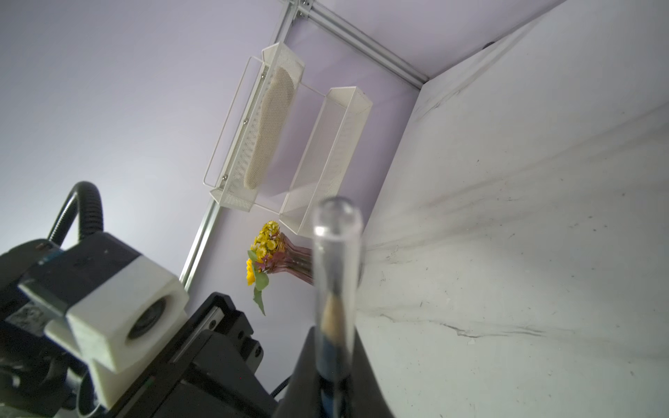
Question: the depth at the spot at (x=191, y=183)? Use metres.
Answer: ~0.592 m.

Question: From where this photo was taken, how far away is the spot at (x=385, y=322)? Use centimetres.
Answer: ~43.4 cm.

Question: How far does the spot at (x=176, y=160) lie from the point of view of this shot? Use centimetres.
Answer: ~58.0 cm.

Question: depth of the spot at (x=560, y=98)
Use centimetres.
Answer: ~28.1 cm.

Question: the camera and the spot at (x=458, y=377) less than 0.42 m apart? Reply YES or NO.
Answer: YES.

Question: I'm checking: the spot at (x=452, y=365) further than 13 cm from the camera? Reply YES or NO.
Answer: YES.

